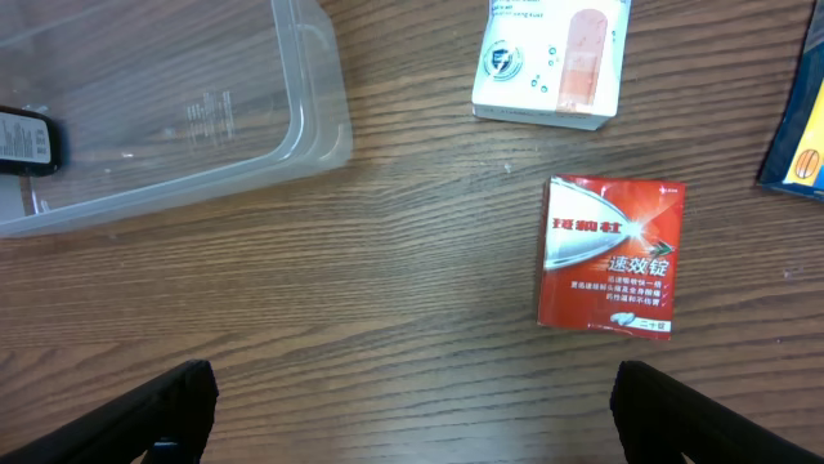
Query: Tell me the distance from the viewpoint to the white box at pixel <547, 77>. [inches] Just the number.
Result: 8.9
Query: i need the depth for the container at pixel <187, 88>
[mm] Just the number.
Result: 322
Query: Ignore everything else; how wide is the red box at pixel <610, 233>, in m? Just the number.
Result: 0.070
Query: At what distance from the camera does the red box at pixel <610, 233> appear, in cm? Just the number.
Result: 22.9
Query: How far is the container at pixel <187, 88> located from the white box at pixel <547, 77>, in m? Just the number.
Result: 0.266
